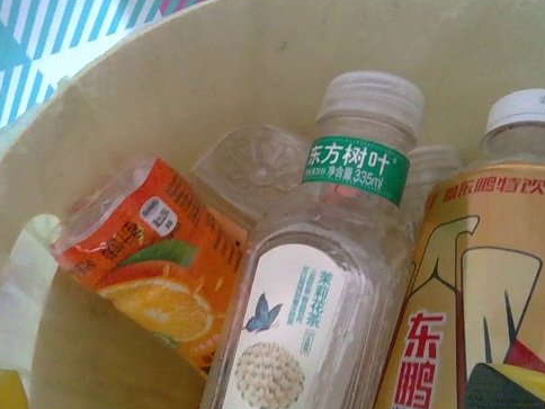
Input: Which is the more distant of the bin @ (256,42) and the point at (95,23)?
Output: point at (95,23)
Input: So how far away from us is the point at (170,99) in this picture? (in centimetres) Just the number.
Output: 21.2
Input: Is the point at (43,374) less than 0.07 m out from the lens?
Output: No
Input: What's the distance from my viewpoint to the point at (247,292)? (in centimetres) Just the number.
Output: 16.0
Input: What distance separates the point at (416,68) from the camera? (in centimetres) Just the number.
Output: 20.8
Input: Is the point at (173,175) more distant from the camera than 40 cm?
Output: No
